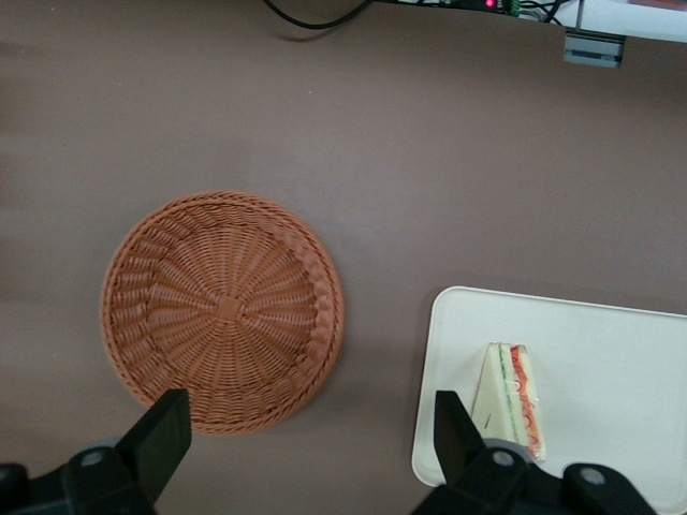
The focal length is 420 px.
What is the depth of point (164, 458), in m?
0.126
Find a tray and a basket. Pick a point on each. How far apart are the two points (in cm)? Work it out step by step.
Tray: at (609, 365), depth ≈ 54.8 cm
Basket: at (222, 306), depth ≈ 53.8 cm
Gap in the image plane ≈ 51.4 cm
Depth gap = 54.8 - 53.8 = 1.0 cm
Distance = √(gap in the image plane² + depth gap²) = √(51.4² + 1.0²) = 51.4 cm
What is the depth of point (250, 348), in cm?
53.7
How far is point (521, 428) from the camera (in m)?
0.463
